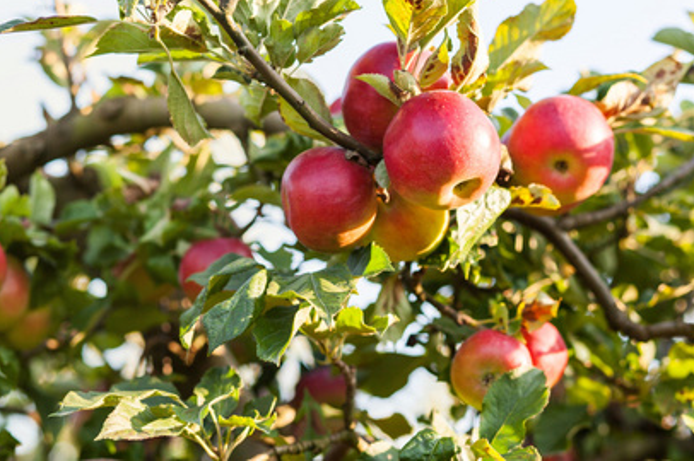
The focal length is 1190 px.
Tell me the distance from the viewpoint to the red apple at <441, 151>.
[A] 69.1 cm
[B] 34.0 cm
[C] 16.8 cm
A
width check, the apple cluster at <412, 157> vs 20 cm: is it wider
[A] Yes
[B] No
B
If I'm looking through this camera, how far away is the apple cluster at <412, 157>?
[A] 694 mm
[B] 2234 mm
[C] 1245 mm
A
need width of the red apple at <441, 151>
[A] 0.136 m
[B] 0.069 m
B
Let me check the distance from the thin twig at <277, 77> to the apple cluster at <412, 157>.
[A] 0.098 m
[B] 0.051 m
A
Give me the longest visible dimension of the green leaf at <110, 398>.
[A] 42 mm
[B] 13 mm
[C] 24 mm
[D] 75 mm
D
